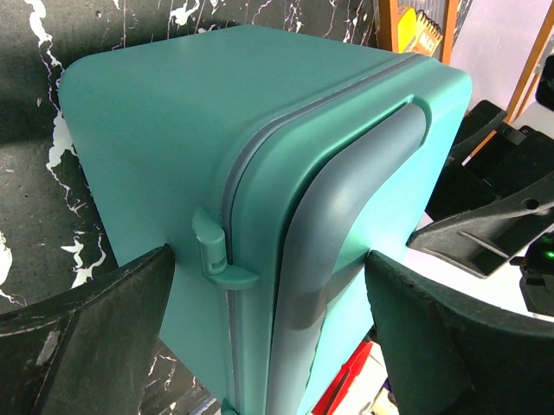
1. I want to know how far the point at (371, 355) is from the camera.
approx. 1082 mm
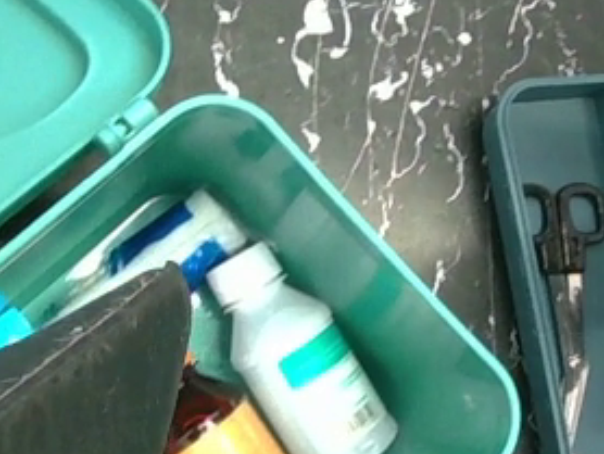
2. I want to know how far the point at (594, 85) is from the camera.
approx. 427 mm
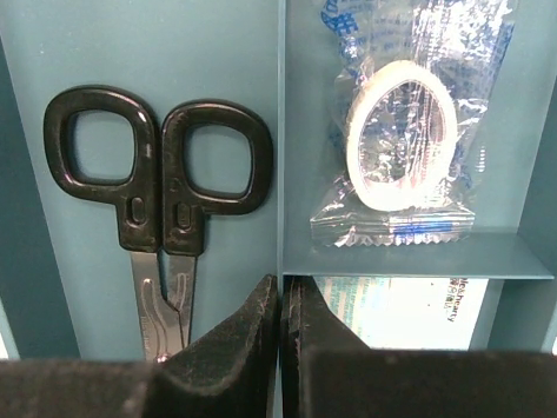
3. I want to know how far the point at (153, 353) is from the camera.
approx. 157 mm
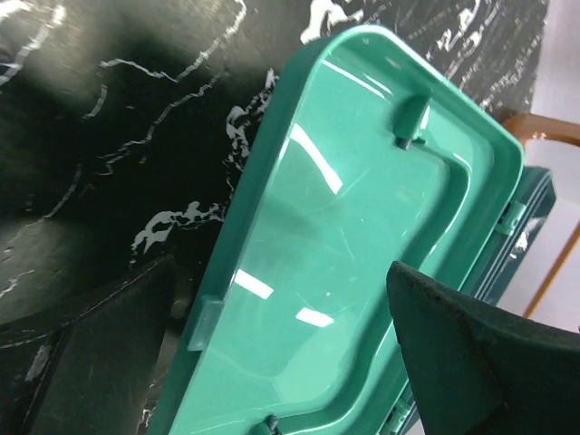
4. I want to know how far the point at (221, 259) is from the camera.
approx. 118 mm
